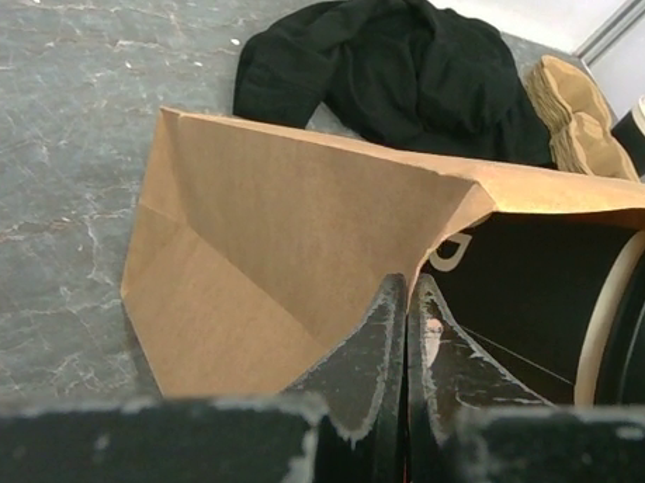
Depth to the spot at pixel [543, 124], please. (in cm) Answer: It's about 66.4 cm away.
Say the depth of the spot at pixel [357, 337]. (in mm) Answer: 104 mm.
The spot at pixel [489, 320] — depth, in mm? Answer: Roughly 244 mm.
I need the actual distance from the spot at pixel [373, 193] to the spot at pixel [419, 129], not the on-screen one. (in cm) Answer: That's roughly 45.7 cm.
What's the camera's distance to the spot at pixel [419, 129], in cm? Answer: Its depth is about 59.4 cm.
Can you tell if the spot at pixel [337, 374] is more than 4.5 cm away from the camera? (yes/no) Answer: yes
